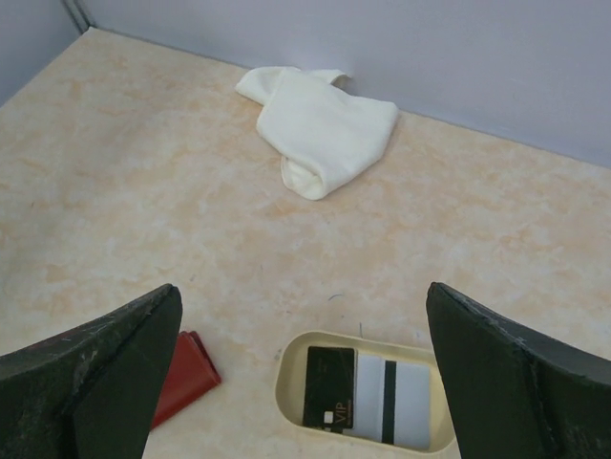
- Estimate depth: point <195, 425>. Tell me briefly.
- It's about 45.1 cm away.
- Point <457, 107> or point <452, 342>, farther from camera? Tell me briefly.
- Point <457, 107> lies farther out.
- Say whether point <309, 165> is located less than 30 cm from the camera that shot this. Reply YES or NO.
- NO
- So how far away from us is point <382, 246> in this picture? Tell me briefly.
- About 54.9 cm.
